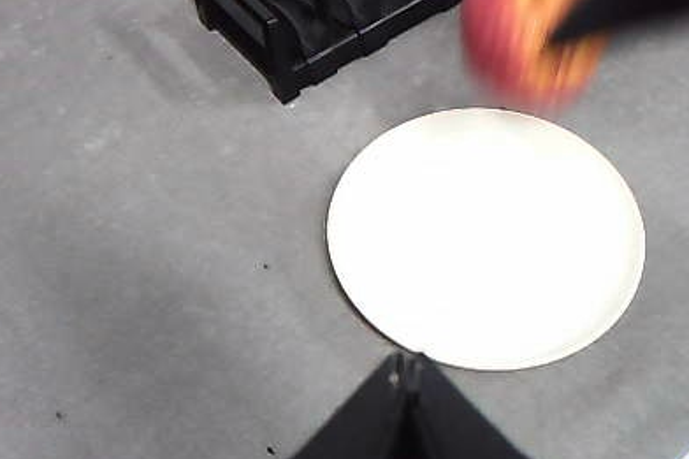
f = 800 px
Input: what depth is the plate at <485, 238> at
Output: It's about 51.8 centimeters away.
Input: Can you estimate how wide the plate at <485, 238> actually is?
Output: Somewhere near 20.3 centimeters.
